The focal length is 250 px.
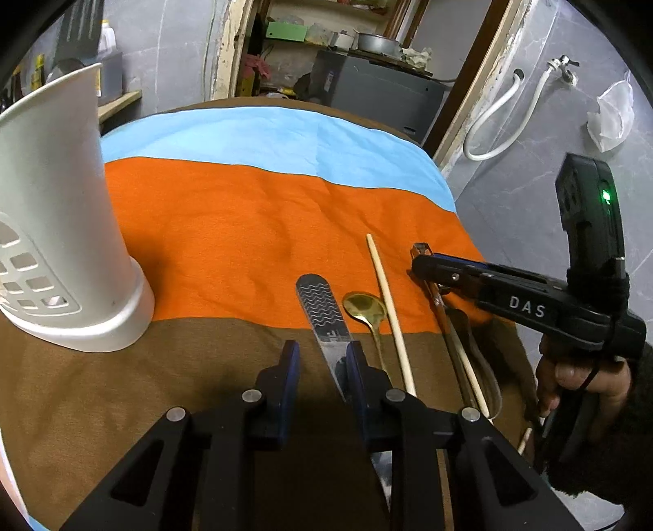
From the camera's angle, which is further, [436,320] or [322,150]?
[322,150]

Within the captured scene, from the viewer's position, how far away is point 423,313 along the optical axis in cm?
16.3

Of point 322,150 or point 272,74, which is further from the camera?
point 272,74

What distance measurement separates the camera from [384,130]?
0.33 metres

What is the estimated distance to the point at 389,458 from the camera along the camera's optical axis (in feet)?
0.33

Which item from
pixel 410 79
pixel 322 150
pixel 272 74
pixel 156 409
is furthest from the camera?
pixel 272 74

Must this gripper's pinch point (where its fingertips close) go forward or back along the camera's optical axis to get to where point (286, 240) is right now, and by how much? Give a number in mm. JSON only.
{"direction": "forward", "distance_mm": 37}

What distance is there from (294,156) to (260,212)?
9.3 centimetres

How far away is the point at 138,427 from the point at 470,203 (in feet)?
3.17

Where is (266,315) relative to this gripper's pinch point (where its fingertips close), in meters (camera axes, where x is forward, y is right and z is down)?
(0.004, -0.031, -0.018)

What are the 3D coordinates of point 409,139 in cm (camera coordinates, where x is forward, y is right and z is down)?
(36.0, 14.9, -24.9)

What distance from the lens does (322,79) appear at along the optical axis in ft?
2.83

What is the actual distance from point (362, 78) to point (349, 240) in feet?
3.06

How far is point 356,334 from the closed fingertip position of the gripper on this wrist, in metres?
0.02

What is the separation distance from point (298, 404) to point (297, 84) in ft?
5.47

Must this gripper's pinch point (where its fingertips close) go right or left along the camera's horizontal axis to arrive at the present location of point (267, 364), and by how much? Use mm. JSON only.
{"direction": "left", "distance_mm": 27}

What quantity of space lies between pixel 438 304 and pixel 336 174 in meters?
0.16

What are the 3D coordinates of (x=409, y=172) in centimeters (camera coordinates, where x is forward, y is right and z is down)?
(27.9, 10.8, -14.0)

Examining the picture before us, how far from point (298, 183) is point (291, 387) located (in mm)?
174

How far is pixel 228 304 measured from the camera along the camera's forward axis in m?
0.13

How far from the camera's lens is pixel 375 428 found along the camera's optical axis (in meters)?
0.07

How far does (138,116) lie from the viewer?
0.42 meters

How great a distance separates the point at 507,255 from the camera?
60.1 cm

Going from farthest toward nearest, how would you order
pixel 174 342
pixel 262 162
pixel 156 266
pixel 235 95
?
pixel 235 95, pixel 262 162, pixel 156 266, pixel 174 342

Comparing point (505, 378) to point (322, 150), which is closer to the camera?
point (505, 378)

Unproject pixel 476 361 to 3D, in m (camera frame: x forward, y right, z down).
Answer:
(0.149, 0.109, 0.055)

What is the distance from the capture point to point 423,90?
0.77 metres
